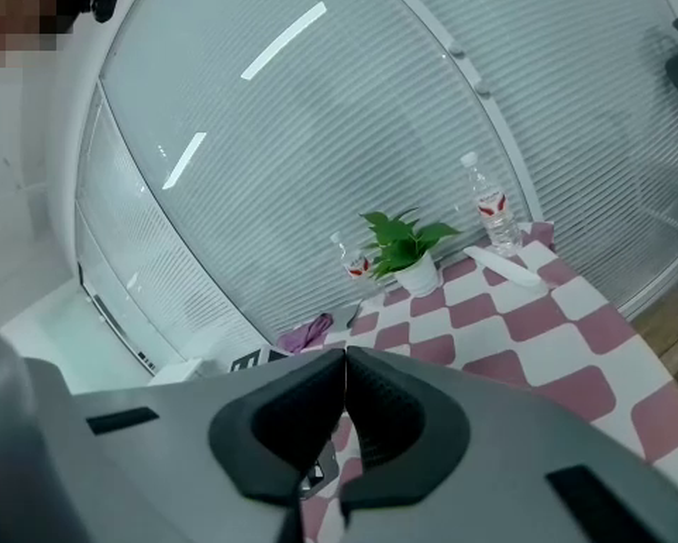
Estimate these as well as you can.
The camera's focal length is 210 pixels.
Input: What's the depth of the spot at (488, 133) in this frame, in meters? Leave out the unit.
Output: 0.373
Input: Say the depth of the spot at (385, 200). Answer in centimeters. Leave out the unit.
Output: 52.7
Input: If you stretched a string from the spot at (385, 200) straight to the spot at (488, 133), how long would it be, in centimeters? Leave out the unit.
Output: 31.3
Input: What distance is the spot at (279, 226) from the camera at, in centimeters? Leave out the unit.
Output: 64.9
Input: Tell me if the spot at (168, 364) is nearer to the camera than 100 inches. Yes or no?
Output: yes
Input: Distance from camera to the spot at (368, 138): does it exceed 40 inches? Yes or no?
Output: no
